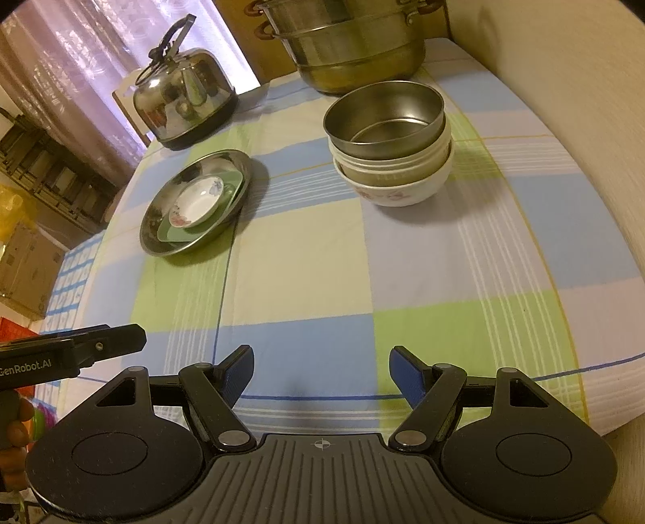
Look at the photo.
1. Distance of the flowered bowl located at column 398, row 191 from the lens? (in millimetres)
251
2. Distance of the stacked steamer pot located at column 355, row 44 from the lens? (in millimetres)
367
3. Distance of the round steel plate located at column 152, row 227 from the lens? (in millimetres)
438
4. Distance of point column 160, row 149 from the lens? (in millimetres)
674
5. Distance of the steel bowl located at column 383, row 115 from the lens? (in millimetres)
287
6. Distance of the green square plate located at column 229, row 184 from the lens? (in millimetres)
447
